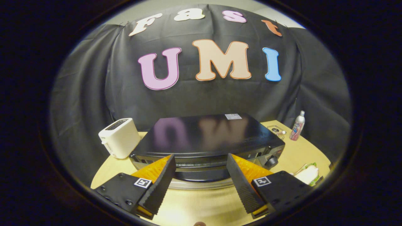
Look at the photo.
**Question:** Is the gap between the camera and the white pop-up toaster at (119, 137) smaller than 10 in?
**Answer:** No.

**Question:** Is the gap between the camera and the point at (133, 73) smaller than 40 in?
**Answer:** Yes.

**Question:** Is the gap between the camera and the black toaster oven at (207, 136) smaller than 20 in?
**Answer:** Yes.

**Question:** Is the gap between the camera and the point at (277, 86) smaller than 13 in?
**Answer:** No.

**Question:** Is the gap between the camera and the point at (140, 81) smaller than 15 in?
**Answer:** No.

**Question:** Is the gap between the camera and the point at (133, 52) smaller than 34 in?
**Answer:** Yes.

